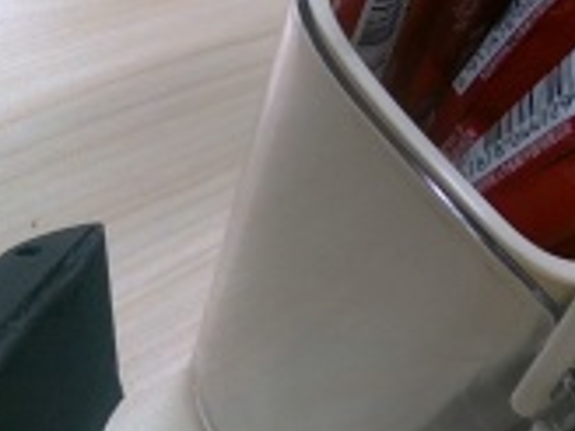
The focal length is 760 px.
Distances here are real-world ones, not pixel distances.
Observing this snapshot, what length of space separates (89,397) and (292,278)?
0.185 ft

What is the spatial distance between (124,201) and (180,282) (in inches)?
1.37

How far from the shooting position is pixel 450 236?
10.0 centimetres

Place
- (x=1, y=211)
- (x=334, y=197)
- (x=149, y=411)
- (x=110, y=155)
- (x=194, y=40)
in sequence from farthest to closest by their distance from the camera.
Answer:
(x=194, y=40) > (x=110, y=155) > (x=1, y=211) > (x=149, y=411) > (x=334, y=197)

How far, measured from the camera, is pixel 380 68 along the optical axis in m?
0.130

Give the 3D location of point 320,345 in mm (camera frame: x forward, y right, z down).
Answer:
(142, 6, 24)

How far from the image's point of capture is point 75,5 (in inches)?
11.91

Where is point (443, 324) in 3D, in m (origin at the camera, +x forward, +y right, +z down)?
(0.110, 0.023, 0.016)

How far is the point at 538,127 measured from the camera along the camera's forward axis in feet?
0.360

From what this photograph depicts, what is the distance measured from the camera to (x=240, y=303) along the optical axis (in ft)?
0.546

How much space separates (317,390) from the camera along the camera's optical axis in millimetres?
149

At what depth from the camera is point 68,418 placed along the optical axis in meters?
0.085

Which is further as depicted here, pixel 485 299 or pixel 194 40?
pixel 194 40

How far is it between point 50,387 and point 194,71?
228mm

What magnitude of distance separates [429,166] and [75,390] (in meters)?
0.051

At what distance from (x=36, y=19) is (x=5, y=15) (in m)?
0.011

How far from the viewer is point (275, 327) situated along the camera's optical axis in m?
0.155

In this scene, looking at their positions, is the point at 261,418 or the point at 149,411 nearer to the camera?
the point at 261,418

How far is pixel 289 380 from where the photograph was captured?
15.7cm

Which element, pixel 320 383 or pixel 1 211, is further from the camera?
pixel 1 211

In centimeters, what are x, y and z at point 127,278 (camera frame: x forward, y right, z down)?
(23.4, -4.8, 1.9)

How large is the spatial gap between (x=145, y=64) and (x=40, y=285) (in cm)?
22.3

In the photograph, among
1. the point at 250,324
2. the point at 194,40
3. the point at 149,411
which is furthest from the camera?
the point at 194,40
